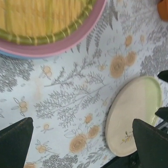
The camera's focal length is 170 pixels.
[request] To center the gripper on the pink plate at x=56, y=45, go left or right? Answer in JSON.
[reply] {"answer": "left"}
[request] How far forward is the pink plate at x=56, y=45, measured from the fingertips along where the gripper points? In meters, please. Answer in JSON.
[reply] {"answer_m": 0.108}
